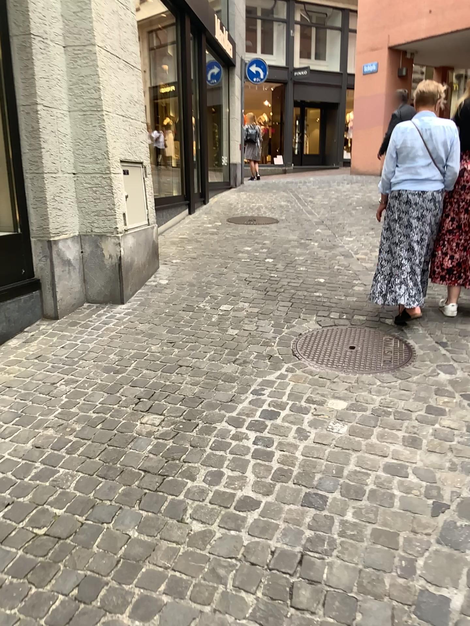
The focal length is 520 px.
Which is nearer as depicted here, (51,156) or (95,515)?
(95,515)

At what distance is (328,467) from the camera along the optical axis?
211 centimetres

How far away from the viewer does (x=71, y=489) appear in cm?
204

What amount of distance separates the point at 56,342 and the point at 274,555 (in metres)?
2.20

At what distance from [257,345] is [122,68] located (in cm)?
248

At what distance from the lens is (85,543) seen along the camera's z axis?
1.77 m

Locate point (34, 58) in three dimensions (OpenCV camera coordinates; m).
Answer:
(-1.30, -1.61, 3.40)

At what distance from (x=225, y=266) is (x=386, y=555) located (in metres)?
3.47

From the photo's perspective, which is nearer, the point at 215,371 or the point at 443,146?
the point at 215,371

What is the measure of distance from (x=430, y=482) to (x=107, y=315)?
2.55 m

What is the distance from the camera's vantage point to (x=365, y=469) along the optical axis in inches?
82.2

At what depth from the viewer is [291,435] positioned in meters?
2.33

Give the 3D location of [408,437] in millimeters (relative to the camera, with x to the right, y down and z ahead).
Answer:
(762, 575, 2275)

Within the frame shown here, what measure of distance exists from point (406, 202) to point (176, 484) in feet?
7.63

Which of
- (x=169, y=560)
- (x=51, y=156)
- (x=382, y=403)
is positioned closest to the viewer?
(x=169, y=560)

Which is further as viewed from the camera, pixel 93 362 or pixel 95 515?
pixel 93 362

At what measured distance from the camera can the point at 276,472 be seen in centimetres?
210

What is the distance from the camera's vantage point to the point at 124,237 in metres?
4.18

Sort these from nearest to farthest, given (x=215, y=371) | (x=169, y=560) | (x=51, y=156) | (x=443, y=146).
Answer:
(x=169, y=560), (x=215, y=371), (x=443, y=146), (x=51, y=156)

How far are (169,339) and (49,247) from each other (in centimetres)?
113

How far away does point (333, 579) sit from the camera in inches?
63.3

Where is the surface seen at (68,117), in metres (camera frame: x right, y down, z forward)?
(-1.16, -1.32, 3.65)

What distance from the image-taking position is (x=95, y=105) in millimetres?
3814
